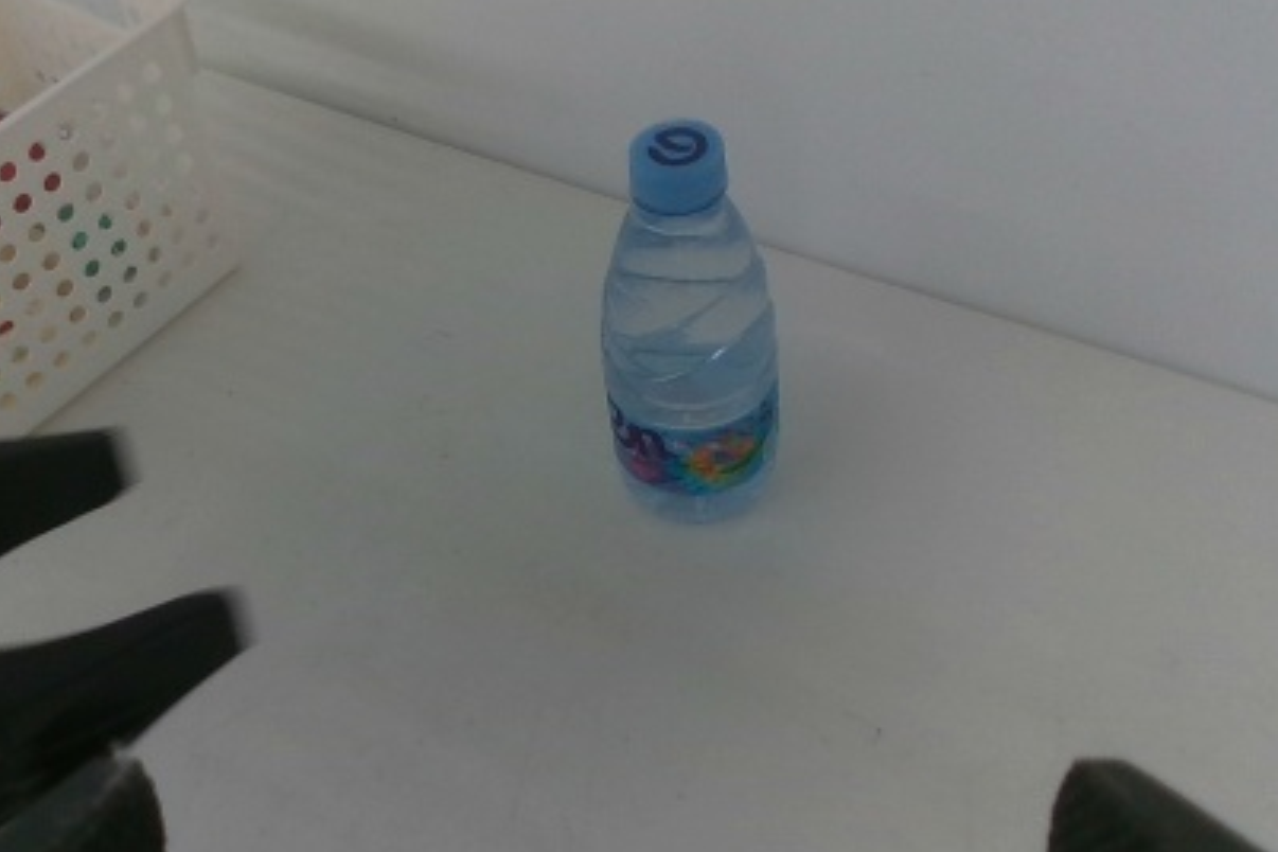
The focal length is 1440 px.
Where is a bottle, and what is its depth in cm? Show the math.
Pixel: (691, 344)
Opposite edges: (601, 326), (772, 316)
Apparent size = √((772 − 601)² + (326 − 316)²) = 171 px
True size ≈ 6.0 cm
Distance = focal length × true size ÷ apparent size = 1440 × 6.0 ÷ 171 = 50.5 cm
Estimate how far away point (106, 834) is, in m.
0.104
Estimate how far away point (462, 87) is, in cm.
71.5
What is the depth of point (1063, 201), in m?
0.567
